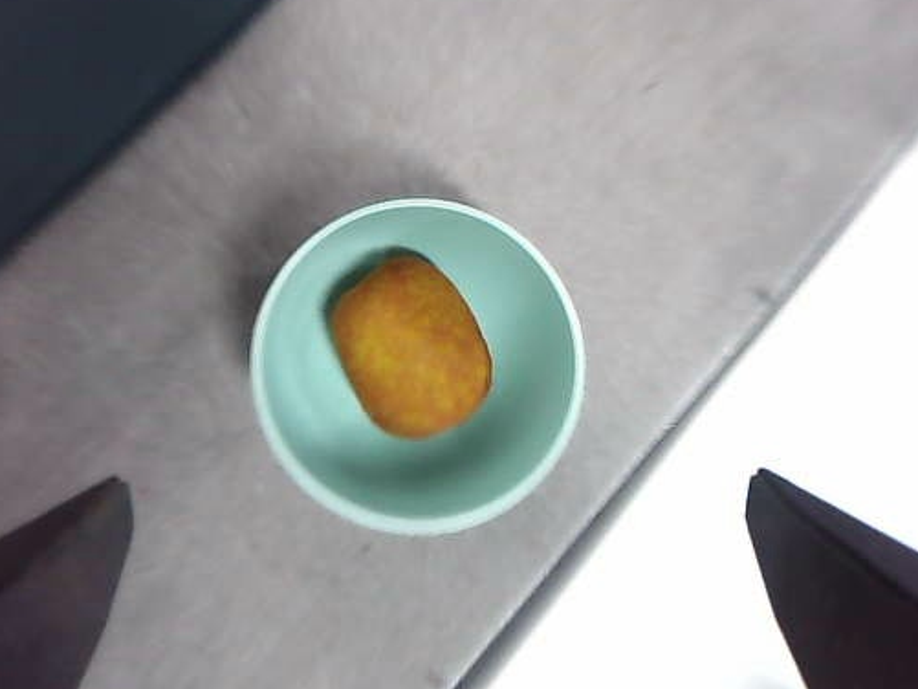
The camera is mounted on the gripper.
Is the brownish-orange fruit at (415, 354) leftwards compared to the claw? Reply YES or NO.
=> YES
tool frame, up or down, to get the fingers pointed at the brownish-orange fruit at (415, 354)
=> Go down.
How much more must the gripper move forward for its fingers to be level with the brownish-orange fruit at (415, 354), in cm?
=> 18.1 centimetres ahead.
